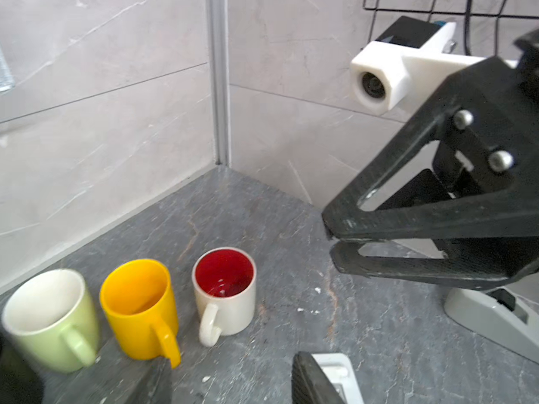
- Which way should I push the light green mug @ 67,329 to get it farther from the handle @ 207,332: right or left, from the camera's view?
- left
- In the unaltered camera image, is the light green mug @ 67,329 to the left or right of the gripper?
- left
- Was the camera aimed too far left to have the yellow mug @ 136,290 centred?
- no
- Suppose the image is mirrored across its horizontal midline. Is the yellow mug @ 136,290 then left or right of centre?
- left
